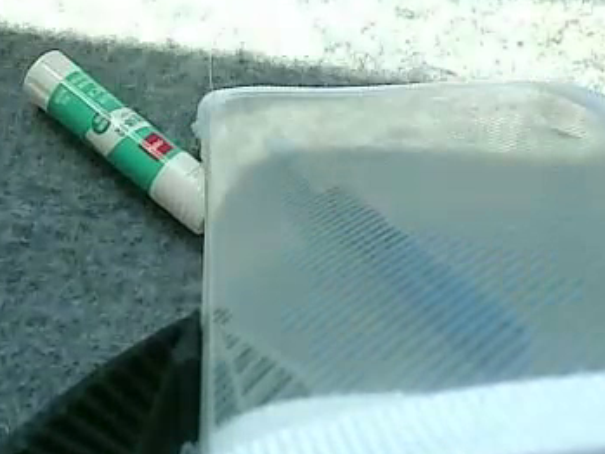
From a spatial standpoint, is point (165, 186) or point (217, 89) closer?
point (165, 186)

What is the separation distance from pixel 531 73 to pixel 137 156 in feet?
0.464

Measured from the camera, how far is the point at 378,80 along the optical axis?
284mm

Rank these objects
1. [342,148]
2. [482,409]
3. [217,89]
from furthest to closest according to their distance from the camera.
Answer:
[217,89]
[342,148]
[482,409]

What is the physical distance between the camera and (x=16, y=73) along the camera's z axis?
27.7cm

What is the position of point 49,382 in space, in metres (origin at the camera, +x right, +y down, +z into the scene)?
(-0.085, 0.052, 0.258)

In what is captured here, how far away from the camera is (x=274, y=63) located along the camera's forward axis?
282mm

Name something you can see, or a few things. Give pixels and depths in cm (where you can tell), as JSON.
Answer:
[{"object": "green-and-white tube", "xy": [115, 137], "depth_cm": 25.6}, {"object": "translucent pouch", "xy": [487, 255]}]

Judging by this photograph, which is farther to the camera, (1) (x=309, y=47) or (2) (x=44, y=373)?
(1) (x=309, y=47)

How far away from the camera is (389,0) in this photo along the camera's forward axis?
0.289m

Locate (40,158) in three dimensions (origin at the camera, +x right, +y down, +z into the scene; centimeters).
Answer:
(-9.3, -2.4, 27.2)

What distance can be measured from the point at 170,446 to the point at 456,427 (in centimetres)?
4.3

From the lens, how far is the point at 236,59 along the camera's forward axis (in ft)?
0.925

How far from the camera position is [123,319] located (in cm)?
26.3

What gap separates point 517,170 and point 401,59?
7.0cm

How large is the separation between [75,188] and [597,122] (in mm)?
175

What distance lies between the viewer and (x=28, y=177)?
0.887ft

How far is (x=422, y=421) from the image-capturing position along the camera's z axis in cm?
10.0
